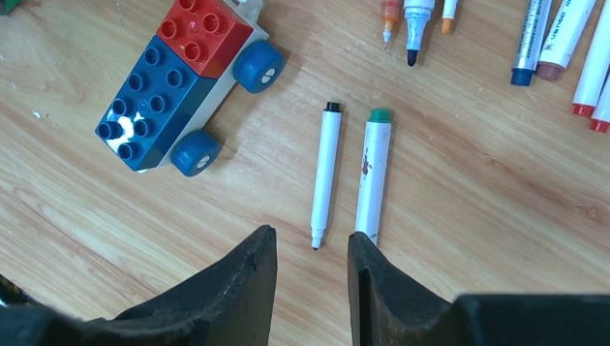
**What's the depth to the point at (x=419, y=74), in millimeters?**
214 millimeters.

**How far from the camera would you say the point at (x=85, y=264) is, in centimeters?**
30.7 centimeters.

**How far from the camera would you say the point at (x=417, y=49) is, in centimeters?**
20.4 centimeters.

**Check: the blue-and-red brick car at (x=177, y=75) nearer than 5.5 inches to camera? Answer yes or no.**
No.

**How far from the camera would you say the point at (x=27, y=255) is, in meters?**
0.324 meters.

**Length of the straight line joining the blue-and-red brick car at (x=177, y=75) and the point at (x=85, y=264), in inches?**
7.1 inches.

